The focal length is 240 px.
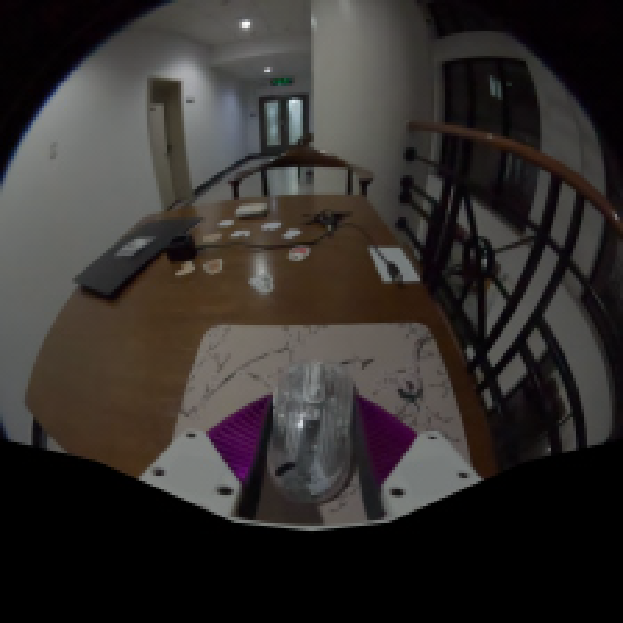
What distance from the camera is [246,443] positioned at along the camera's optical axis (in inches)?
4.33

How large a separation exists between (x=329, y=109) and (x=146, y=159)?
2.226 m

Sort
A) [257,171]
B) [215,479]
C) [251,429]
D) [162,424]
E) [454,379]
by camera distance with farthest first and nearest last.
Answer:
[257,171]
[454,379]
[162,424]
[251,429]
[215,479]

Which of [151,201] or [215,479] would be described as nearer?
[215,479]

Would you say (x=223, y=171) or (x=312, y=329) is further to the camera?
(x=223, y=171)

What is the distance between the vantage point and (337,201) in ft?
1.955

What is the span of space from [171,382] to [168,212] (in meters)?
0.639

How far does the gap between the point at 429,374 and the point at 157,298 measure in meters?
0.377

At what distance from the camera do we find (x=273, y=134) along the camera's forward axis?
17.701 ft

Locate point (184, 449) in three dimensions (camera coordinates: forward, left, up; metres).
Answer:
(0.092, 0.062, -0.067)

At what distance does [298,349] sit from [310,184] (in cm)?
398.2

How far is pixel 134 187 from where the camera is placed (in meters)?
1.851

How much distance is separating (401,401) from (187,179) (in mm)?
4038

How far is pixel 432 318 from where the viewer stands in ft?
0.921

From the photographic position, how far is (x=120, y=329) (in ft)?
0.883

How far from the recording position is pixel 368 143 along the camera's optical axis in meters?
1.177

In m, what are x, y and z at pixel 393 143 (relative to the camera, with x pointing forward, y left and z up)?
(1.125, -0.482, 0.990)

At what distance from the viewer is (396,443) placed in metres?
0.110

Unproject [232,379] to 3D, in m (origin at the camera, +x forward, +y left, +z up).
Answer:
(0.222, 0.078, -0.067)

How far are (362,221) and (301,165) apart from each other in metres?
0.931

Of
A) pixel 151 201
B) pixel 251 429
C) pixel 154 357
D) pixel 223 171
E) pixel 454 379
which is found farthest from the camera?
pixel 223 171

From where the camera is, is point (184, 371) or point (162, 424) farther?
point (184, 371)

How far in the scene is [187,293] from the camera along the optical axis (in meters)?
0.323
